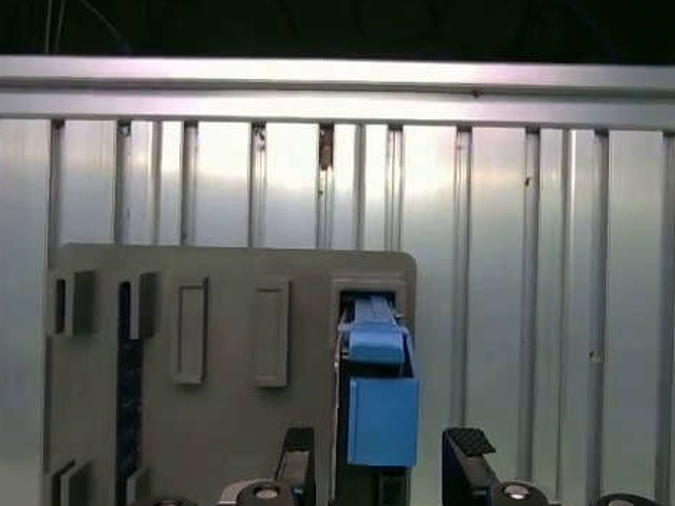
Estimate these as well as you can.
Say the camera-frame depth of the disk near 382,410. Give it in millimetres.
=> 172 millimetres or so.
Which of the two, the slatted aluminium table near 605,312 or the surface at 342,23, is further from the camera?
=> The surface at 342,23 is the farther one.
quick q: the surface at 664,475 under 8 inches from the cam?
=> No.
